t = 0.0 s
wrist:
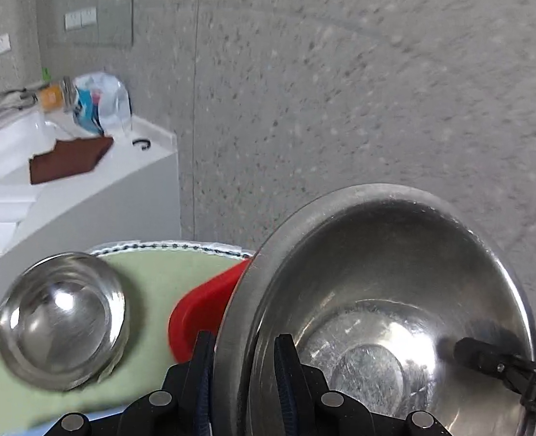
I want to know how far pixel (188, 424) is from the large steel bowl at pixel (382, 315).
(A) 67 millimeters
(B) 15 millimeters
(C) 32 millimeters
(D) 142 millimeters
(D)
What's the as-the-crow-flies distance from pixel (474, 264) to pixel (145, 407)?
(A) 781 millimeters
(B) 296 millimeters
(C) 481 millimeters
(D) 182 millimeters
(D)
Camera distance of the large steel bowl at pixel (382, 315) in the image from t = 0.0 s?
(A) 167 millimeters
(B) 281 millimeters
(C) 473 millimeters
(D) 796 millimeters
(A)
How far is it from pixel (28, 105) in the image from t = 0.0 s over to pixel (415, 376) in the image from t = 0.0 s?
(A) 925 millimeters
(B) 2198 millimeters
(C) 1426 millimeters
(C)
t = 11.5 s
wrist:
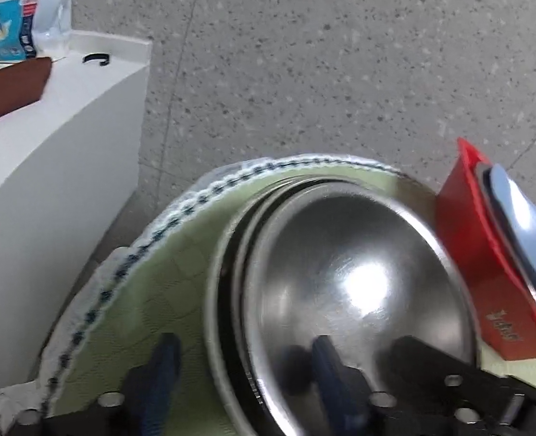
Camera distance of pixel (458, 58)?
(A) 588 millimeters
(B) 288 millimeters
(B)
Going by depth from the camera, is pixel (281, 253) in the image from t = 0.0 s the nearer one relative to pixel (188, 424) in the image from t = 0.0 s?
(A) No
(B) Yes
(A)
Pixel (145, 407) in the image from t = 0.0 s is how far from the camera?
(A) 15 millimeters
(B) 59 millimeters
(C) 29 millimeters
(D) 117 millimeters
(B)
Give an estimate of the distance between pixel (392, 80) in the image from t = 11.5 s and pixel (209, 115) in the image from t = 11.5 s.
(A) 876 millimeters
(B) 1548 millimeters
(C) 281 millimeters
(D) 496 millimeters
(C)
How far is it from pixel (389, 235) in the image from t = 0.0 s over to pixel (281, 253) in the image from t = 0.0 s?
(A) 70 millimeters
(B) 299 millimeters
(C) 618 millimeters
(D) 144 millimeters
(A)
